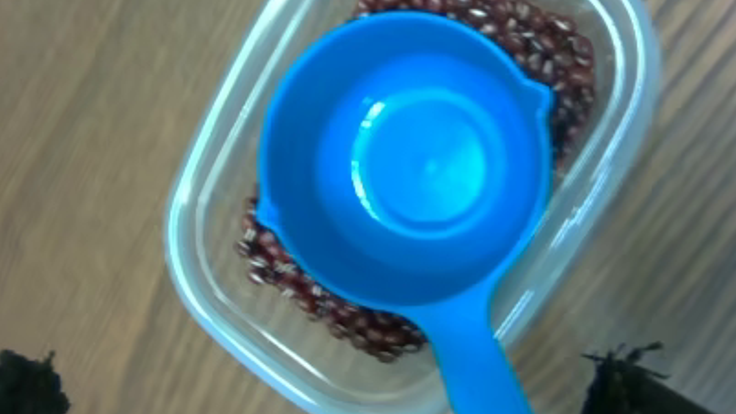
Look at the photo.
Which way should I jog the tool to line it up with the blue scoop seen at (411,184), left or right?
Answer:
right
How much reach is still needed along the approach axis to get level with the blue scoop seen at (411,184)? (in inches) Number only.
Answer:
4.6
